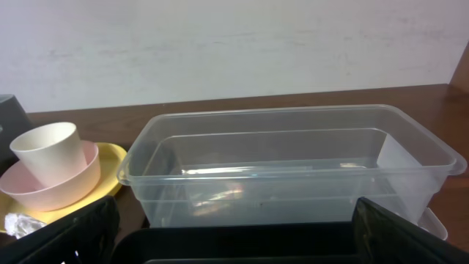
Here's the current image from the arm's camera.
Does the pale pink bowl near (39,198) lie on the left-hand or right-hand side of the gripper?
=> With respect to the fingers, the pale pink bowl is located on the left.
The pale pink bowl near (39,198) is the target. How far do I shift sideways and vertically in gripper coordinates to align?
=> The sideways and vertical offset from the gripper's axis to the pale pink bowl near (39,198) is 9.4 in to the left and 4.9 in down.
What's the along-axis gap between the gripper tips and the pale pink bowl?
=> Moving straight along its axis, the tool tip reaches the level of the pale pink bowl after 6.1 in.
